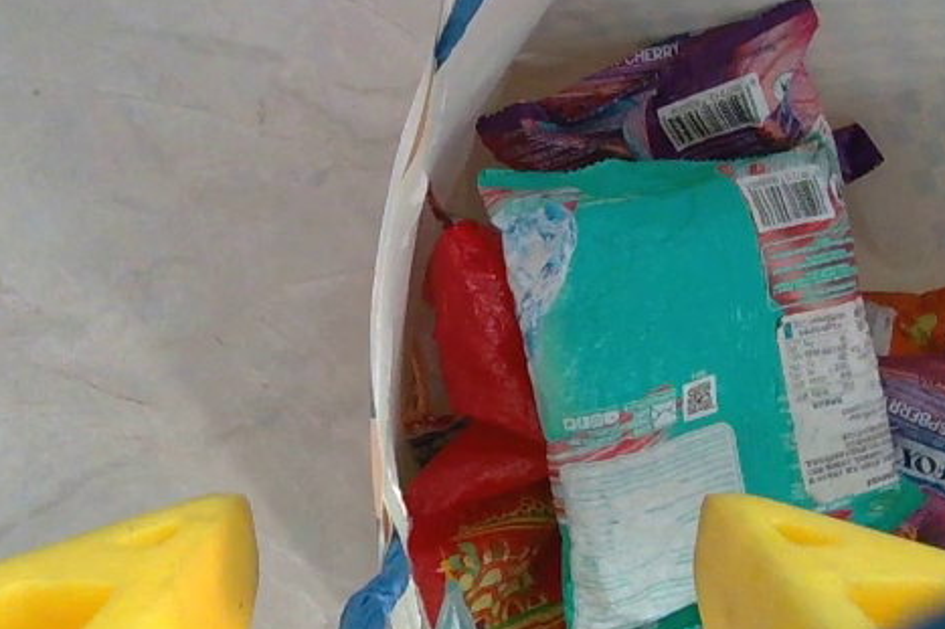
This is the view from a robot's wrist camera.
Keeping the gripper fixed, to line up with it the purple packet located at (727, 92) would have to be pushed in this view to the left.
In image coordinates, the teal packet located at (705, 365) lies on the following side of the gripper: right.
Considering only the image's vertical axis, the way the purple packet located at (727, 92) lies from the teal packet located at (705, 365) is up.
